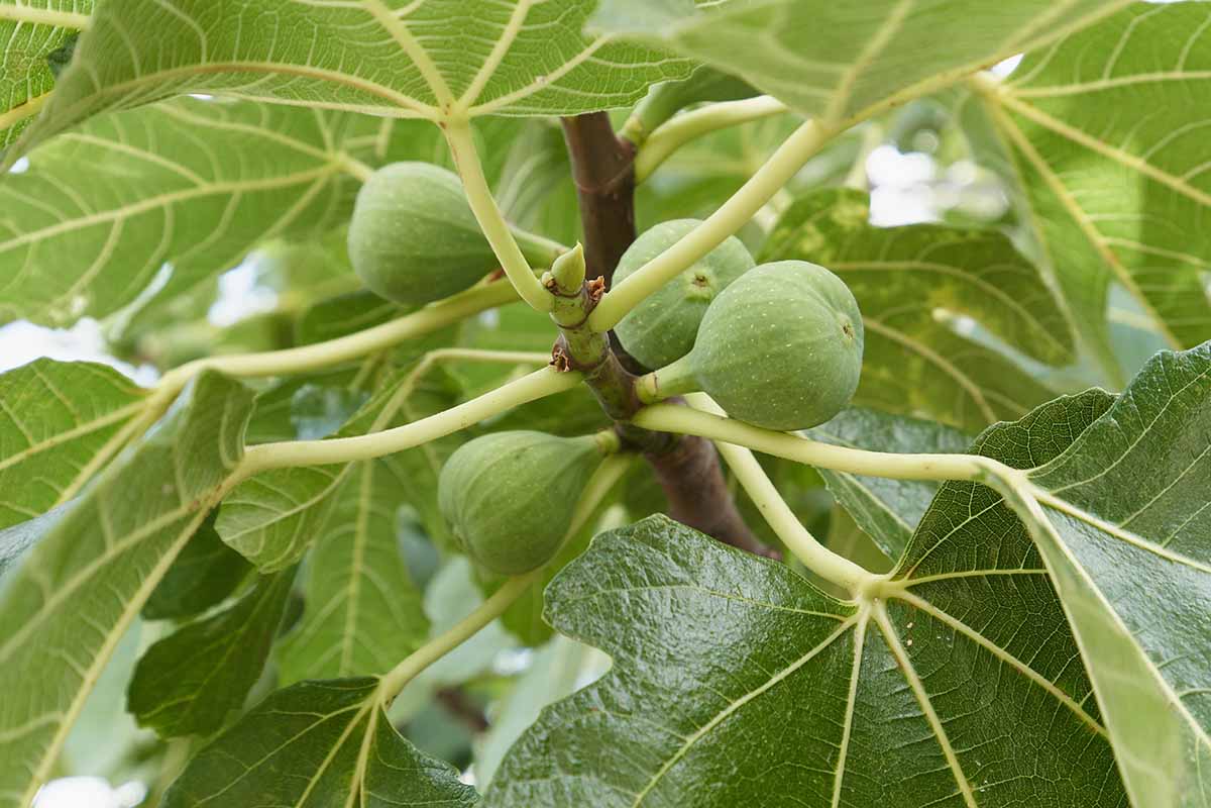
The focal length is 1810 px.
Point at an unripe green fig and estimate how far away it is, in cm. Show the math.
Location: (776, 347)
Edges: (660, 394), (859, 314)
Size in pixels = sqrt((859 - 660)**2 + (394 - 314)**2) = 214 px
Real size ~ 4.8 cm
Distance from the camera = focal length * real size / size in pixels = 1810 * 4.8 / 214 = 40.6 cm
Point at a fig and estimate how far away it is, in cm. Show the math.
Location: (424, 235)
Edges: (353, 218), (547, 265)
Size in pixels = sqrt((547 - 353)**2 + (265 - 218)**2) = 200 px
Real size ~ 5.2 cm
Distance from the camera = focal length * real size / size in pixels = 1810 * 5.2 / 200 = 47.1 cm
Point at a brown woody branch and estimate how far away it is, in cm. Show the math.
Location: (603, 255)
Edges: (577, 116), (708, 534)
Size in pixels = sqrt((708 - 577)**2 + (534 - 116)**2) = 438 px
Real size ~ 11.7 cm
Distance from the camera = focal length * real size / size in pixels = 1810 * 11.7 / 438 = 48.3 cm
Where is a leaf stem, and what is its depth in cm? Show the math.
Location: (823, 450)
Edges: (635, 418), (1016, 476)
Size in pixels = sqrt((1016 - 635)**2 + (476 - 418)**2) = 385 px
Real size ~ 8.6 cm
Distance from the camera = focal length * real size / size in pixels = 1810 * 8.6 / 385 = 40.4 cm
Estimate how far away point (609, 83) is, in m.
0.413
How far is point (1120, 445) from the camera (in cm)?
39.5
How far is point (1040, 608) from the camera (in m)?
0.409
